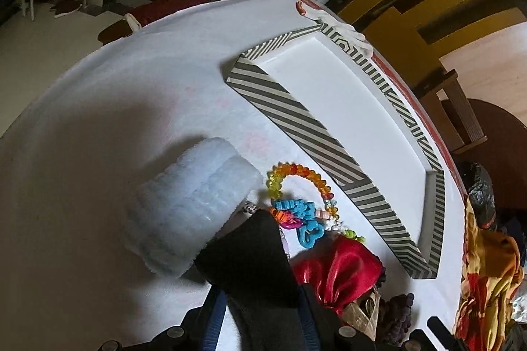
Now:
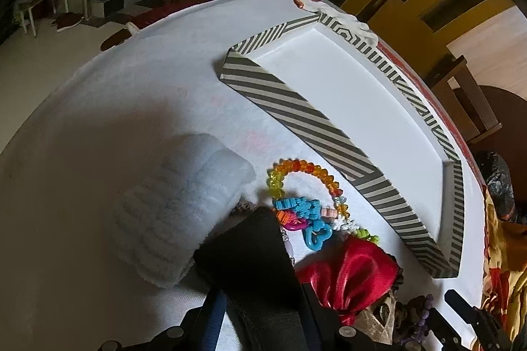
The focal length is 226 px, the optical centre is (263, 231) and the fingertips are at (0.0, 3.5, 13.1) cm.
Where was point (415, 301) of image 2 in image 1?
[396, 299]
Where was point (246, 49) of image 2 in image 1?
[254, 55]
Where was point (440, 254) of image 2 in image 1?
[420, 256]
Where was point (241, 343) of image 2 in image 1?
[240, 333]
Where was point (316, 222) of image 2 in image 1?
[310, 222]
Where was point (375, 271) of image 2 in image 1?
[362, 269]
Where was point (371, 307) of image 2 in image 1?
[357, 300]
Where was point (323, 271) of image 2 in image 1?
[315, 267]
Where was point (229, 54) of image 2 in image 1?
[239, 59]
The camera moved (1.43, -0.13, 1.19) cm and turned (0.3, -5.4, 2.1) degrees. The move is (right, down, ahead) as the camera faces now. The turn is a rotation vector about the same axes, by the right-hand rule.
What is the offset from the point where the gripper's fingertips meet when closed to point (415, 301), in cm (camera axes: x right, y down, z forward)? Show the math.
Match in image 1: (396, 299)
Lens distortion: too large to triangulate
Estimated depth ≈ 17.2 cm
Right of the camera ≈ 14.5 cm
Down from the camera ≈ 6.7 cm
Offset = (right, down, depth) - fingertips = (14.5, 6.7, 17.2) - (0.0, 3.5, 13.1) = (14.5, 3.2, 4.1) cm
Would closing now pinch that exact spot? no
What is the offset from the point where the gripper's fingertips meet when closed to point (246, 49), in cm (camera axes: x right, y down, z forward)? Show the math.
Match in image 1: (254, 55)
Lens distortion: significant, but it mostly cancels in the depth
Corrected for the turn = (254, 55) rotated by (-0.3, 5.4, -2.1) degrees = (269, 57)
Parallax in x = 269 - 246 = 23 px
Pixels from centre = 269 - 263 = 6 px
Depth = (focal length · move right - pixels from centre · move ahead) / parallax = (226 · 1.43 - 6 · 1.19) / 23 = (323.18 - 7.14) / 23 = 316.04 / 23 = 13.7 cm
Right of the camera ≈ -1.3 cm
Down from the camera ≈ -14.6 cm
Offset = (right, down, depth) - fingertips = (-1.3, -14.6, 13.7) - (0.0, 3.5, 13.1) = (-1.3, -18.1, 0.6) cm
Would closing now pinch that exact spot? no
